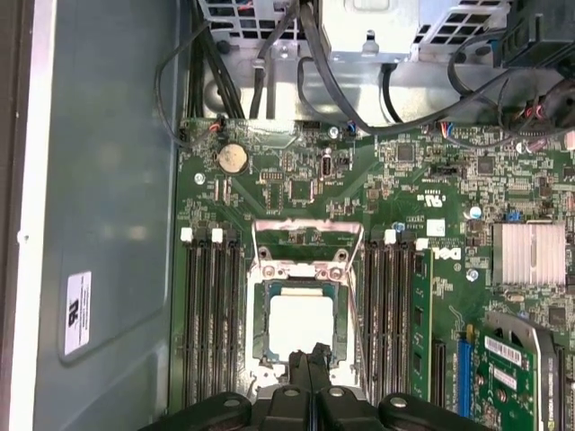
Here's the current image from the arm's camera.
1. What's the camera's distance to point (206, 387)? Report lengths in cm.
24.8 centimeters.
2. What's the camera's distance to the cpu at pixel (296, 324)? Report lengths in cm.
24.3 centimeters.
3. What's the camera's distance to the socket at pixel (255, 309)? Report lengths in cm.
25.0 centimeters.
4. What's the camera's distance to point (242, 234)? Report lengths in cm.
25.4 centimeters.
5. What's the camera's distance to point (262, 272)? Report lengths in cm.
24.6 centimeters.
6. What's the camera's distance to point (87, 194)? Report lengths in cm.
14.7 centimeters.
